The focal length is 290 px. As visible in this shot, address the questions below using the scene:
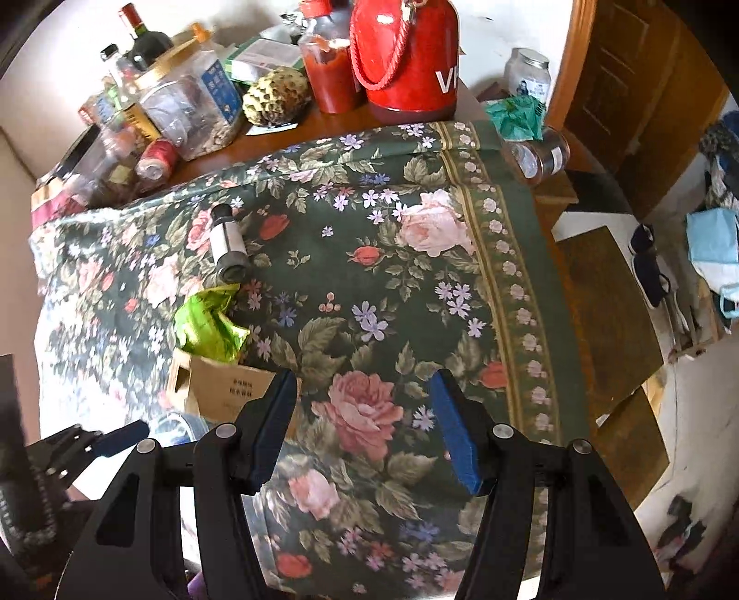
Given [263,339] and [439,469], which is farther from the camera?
[263,339]

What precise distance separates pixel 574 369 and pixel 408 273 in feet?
0.454

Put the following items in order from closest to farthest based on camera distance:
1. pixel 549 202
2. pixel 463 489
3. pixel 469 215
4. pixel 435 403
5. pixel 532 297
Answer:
1. pixel 435 403
2. pixel 463 489
3. pixel 532 297
4. pixel 469 215
5. pixel 549 202

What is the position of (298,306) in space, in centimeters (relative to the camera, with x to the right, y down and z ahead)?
(-4.5, 0.1, 20.2)

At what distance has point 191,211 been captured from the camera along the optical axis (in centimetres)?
26.1

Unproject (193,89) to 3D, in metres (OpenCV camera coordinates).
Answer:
(-0.191, -0.247, 0.211)

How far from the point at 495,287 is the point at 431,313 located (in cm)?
5.0

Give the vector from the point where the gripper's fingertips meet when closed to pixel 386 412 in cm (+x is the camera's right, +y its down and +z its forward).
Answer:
(1.5, 3.0, 3.9)

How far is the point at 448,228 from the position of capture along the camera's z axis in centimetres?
20.3

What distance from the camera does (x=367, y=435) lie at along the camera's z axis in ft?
0.543

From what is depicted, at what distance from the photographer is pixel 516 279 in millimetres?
181

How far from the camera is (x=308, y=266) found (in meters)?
0.211

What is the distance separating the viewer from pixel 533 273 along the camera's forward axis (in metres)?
0.179

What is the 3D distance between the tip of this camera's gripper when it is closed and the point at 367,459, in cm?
6.8

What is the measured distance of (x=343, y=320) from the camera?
0.632ft

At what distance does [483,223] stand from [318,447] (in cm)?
20.0

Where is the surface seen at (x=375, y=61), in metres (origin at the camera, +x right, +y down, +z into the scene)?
(0.013, -0.222, 0.188)

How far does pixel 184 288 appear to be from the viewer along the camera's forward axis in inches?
9.02

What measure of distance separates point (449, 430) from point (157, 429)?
244 mm

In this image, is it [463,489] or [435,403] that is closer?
[435,403]

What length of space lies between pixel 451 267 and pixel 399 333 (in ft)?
0.197

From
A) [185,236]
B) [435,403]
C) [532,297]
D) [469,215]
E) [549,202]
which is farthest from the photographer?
[549,202]

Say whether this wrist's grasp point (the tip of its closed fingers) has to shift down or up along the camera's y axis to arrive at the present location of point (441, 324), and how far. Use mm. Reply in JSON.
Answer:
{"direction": "up", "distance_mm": 24}

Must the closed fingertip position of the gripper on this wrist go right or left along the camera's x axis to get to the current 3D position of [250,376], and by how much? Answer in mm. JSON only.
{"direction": "left", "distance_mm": 70}

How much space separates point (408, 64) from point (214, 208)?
0.708 feet

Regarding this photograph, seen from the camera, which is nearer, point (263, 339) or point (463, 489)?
point (463, 489)

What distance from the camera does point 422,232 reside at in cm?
20.5
